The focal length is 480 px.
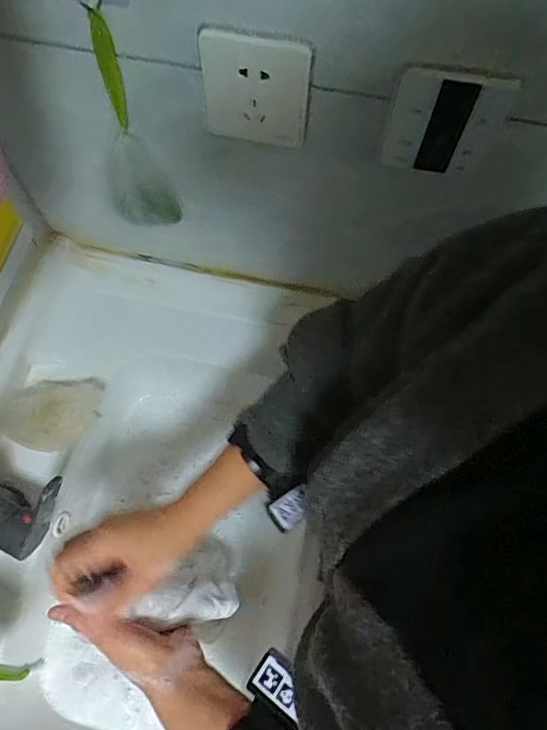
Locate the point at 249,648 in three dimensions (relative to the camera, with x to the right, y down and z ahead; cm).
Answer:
(-2.8, 34.1, 57.8)

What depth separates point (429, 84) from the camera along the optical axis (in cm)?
34.8

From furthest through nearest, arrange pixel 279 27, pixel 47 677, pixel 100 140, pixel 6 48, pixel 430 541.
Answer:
pixel 47 677 > pixel 100 140 > pixel 6 48 > pixel 279 27 > pixel 430 541

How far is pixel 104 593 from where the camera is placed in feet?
1.24

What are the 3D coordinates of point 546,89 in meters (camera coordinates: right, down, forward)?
(0.187, -0.188, 0.328)

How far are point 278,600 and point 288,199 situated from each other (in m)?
0.47

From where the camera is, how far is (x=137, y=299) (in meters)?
0.68

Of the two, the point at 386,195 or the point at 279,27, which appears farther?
the point at 386,195

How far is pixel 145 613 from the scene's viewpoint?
44.2 centimetres

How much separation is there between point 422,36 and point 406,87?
35 mm

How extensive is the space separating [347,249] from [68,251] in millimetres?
387

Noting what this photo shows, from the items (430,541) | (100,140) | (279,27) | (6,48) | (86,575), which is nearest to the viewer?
(430,541)

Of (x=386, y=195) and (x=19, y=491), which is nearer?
(x=386, y=195)

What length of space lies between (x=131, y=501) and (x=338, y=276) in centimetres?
40.8

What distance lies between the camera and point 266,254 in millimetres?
630

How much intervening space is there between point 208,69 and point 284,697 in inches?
19.62

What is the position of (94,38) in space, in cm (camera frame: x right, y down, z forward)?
(-13.8, -25.2, 37.1)

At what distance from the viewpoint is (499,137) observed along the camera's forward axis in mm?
369

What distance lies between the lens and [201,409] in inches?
27.22

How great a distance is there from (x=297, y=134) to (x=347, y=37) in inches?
3.71

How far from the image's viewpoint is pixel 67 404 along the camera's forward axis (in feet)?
1.91

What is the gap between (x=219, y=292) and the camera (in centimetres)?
67.5

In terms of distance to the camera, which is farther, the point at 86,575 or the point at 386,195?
the point at 386,195
